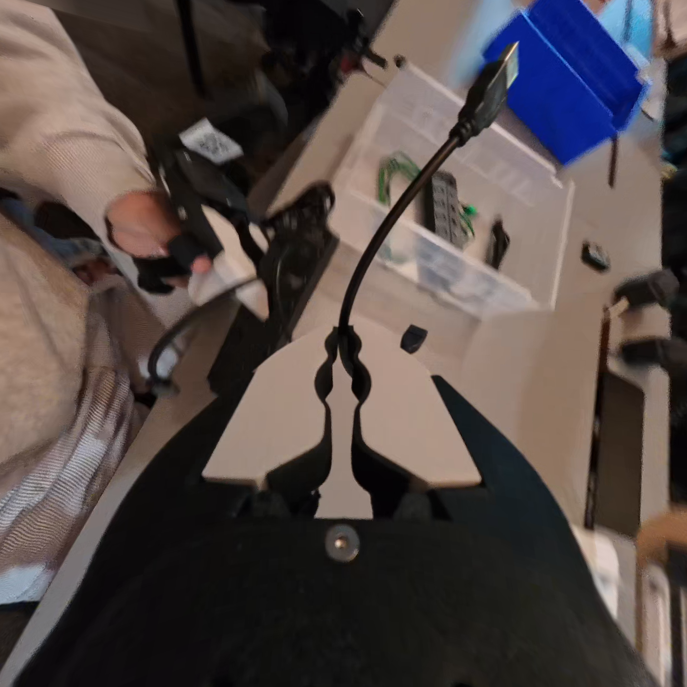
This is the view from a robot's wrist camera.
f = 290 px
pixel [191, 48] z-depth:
69.2 cm
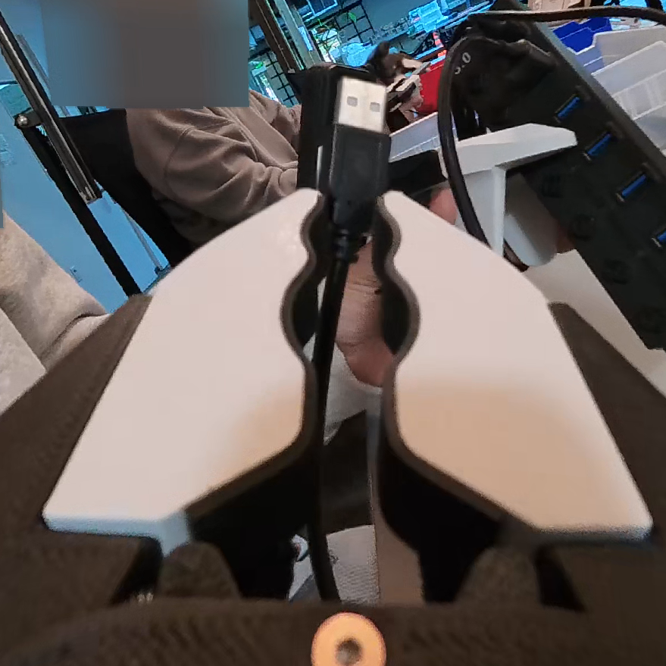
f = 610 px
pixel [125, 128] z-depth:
118.5 cm
